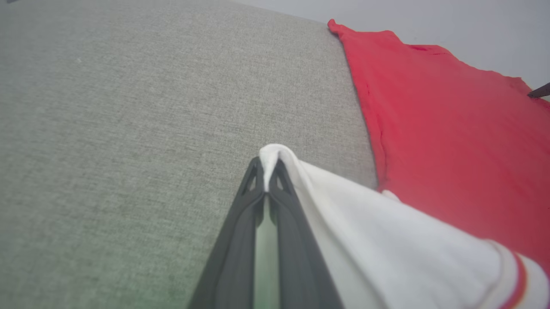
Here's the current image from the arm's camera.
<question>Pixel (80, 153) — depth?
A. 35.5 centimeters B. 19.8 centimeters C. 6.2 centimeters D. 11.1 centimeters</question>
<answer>D</answer>
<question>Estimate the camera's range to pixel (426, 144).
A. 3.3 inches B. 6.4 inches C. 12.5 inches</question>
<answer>B</answer>
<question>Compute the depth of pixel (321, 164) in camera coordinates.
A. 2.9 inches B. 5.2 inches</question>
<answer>B</answer>
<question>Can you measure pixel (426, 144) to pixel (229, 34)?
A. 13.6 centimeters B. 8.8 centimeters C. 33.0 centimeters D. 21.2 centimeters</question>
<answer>D</answer>
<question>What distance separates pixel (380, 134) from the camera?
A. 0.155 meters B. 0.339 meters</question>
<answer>A</answer>
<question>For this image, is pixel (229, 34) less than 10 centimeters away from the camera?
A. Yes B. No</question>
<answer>B</answer>
